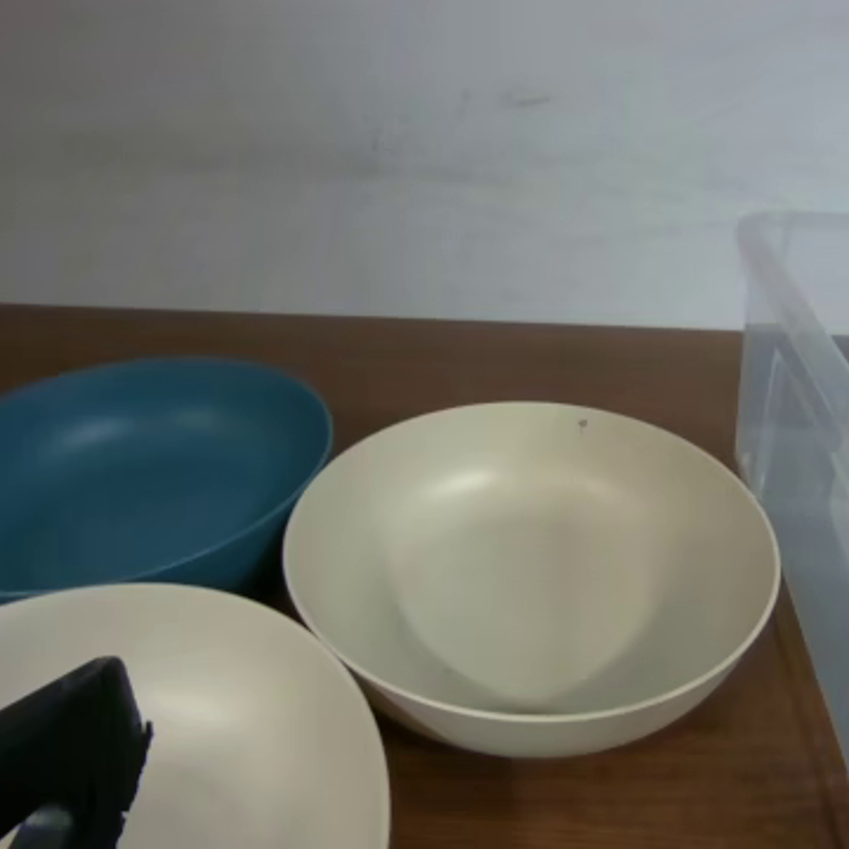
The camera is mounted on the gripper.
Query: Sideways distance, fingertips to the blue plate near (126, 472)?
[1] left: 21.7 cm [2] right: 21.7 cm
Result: [1] left: 21.7 cm
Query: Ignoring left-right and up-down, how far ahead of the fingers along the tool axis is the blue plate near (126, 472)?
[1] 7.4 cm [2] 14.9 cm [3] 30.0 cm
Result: [3] 30.0 cm
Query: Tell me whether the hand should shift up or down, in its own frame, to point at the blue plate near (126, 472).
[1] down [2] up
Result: [1] down
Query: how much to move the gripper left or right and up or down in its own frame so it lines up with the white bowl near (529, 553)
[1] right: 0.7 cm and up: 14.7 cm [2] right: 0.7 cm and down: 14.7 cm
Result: [2] right: 0.7 cm and down: 14.7 cm
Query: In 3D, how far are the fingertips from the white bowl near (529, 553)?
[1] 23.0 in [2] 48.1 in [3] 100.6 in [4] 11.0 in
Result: [4] 11.0 in
